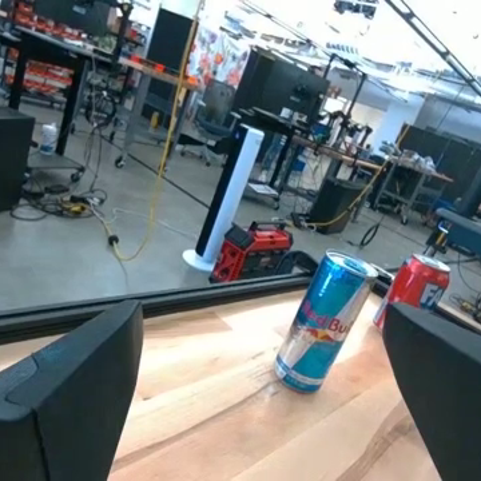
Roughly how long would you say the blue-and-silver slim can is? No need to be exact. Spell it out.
Five inches.

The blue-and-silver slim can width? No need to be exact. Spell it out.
Two inches.

